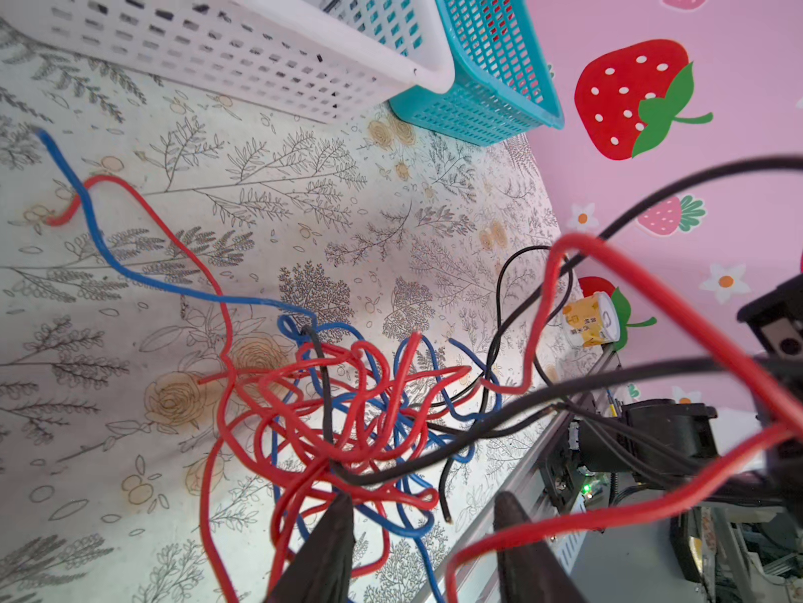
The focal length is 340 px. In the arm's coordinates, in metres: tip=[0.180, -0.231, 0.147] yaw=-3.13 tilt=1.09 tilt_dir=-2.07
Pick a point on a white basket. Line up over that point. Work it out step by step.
White basket: at (305, 61)
Going straight down, the gripper lands at: (251, 496)
Error right in the picture ≈ -0.037 m, ignoring height (the point only appears right of the landing spot because of the viewpoint)
Error up in the picture ≈ 0.218 m
Picture right, in the arm's axes = (cos(yaw), sin(yaw)) = (cos(-3.13), sin(-3.13)) = (-1.000, -0.012)
Picture up, in the arm's axes = (-sin(yaw), cos(yaw)) = (0.012, -1.000)
Move = error right · picture right + error up · picture up = -0.037 · (-1.000, -0.012) + 0.218 · (0.012, -1.000) = (0.040, -0.218) m
New position = tip + move = (0.180, -0.231) + (0.040, -0.218) = (0.220, -0.449) m
Length of the move = √(0.040² + (-0.218)²) = 0.222 m
Lined up before the move (within 0.02 m)? 0.222 ≥ 0.02, so no
